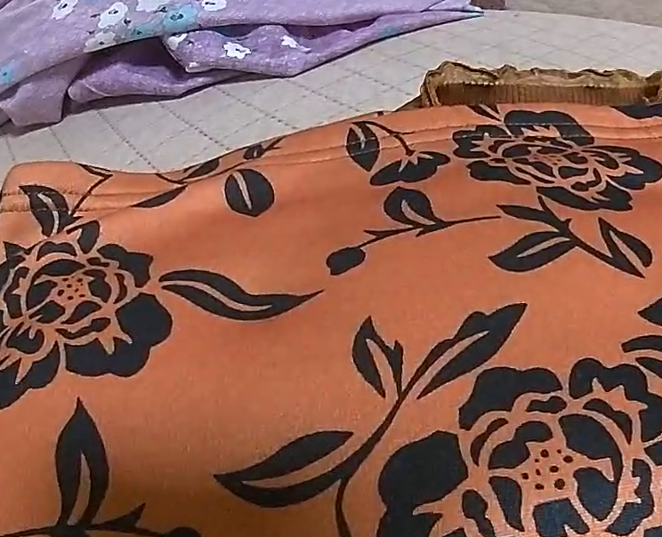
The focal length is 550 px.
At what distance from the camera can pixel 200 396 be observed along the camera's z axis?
130 mm

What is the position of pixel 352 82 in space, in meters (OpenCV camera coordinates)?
(0.010, -0.116, 0.325)

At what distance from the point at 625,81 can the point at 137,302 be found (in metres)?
0.240

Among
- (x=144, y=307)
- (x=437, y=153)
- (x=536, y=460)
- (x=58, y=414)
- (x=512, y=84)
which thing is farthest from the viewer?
(x=512, y=84)

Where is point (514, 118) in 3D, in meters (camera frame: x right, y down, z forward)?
(0.073, -0.065, 0.214)

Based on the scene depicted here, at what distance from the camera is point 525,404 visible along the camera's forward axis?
0.379ft

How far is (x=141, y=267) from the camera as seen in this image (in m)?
0.169

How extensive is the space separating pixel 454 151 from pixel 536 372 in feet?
0.356

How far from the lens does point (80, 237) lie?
0.178 metres

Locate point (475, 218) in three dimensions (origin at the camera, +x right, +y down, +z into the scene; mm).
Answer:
(43, -16, 162)

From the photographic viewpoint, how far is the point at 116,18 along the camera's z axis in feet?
1.059

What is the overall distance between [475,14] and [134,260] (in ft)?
1.233

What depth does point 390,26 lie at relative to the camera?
0.374 meters

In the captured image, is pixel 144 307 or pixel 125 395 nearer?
pixel 125 395

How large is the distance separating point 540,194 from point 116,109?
1.006 ft

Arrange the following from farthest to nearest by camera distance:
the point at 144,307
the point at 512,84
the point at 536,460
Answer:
1. the point at 512,84
2. the point at 144,307
3. the point at 536,460

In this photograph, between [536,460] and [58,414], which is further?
[58,414]

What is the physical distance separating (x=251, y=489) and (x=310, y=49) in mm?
314

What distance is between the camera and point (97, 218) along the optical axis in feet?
0.610

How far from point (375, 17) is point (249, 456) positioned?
1.181 ft

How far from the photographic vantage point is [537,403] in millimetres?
115

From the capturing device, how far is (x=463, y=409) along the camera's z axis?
0.118 meters
